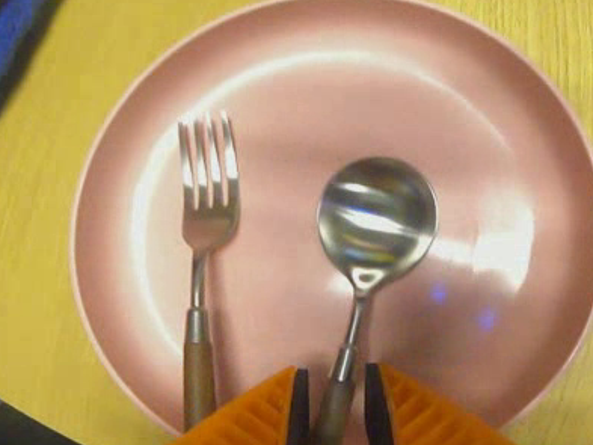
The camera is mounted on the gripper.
can see the pink plate = Yes
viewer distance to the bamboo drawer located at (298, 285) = Not visible
